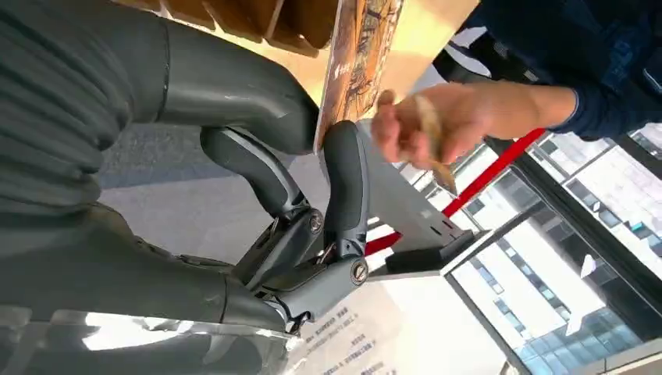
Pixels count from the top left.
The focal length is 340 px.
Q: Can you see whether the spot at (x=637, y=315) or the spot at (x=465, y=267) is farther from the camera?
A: spot at (x=465, y=267)
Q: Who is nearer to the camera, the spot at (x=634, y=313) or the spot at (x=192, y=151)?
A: spot at (x=192, y=151)
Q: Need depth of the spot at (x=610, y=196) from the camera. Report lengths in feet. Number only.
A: 10.1
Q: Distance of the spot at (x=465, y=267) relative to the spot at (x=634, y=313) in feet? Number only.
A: 4.7
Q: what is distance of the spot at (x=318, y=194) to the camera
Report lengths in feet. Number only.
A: 9.5
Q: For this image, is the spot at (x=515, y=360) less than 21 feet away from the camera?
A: Yes.
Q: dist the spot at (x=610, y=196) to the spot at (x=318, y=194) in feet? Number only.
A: 8.8
